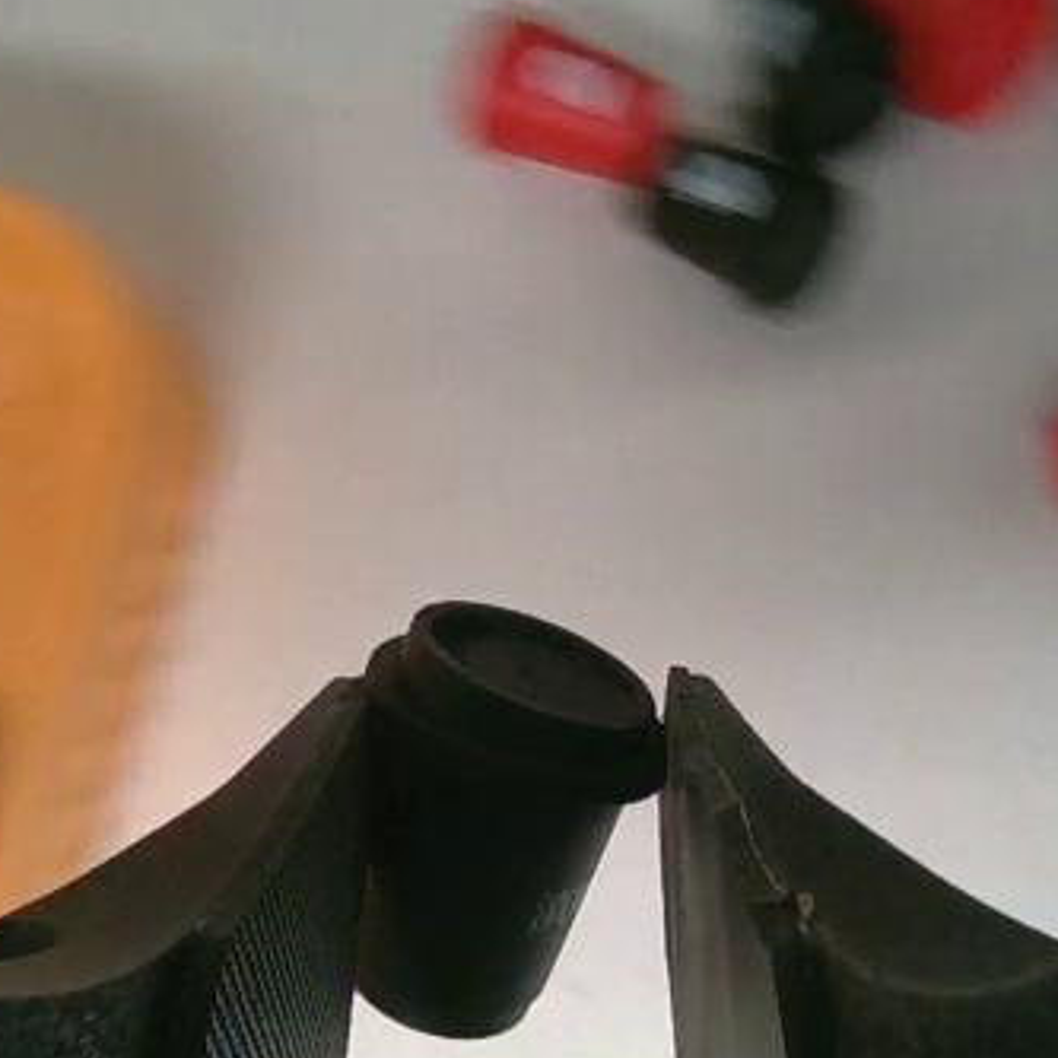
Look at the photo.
Q: width of the black capsule near (748, 217)? Reply in plain English.
A: Something like 2.7 cm.
Q: What would a ruler say the black capsule near (748, 217) is, lengthwise? Reply in plain English.
A: About 4.0 cm.
Q: I want to know how far the black pod near (516, 735) is from the camera. Reply in plain English.
A: About 13.4 cm.
Q: How far from the camera would you say the black capsule near (748, 217) is? Reply in plain English.
A: 26.6 cm, roughly.
